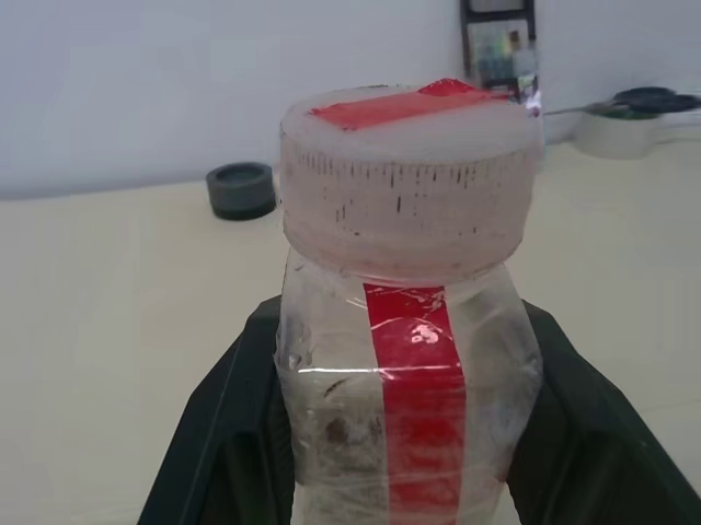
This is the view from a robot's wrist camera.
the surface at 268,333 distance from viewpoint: 0.072 m.
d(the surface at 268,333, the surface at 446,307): 0.029 m.
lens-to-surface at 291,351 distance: 0.063 m.
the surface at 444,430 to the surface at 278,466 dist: 0.025 m.
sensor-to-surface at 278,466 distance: 0.064 m.
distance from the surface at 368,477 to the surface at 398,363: 0.021 m.
